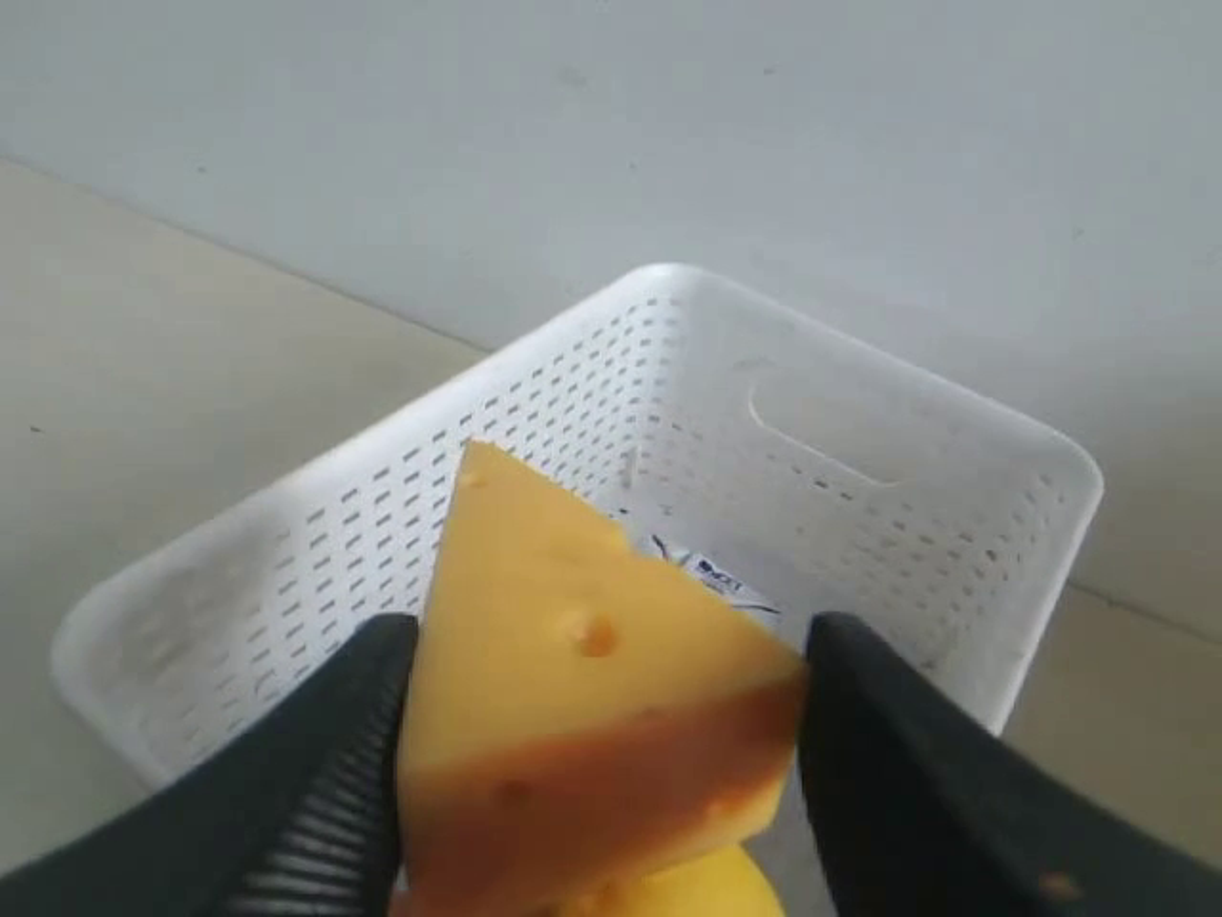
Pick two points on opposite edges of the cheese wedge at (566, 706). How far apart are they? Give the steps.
Physical size ≈ 4.4 cm
Opposite edges: (414, 672), (790, 757)
Apparent size = √((790 - 414)² + (757 - 672)²) = 385 px
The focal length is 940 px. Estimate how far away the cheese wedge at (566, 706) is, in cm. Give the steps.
Depth = focal length · physical size / apparent size = 940 · 4.4 / 385 = 10.7 cm
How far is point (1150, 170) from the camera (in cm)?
26.7
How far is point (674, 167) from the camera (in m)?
0.322
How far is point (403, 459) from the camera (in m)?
0.230
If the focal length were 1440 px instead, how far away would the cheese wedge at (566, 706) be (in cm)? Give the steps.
Depth = focal length · physical size / apparent size = 1440 · 4.4 / 385 = 16.5 cm
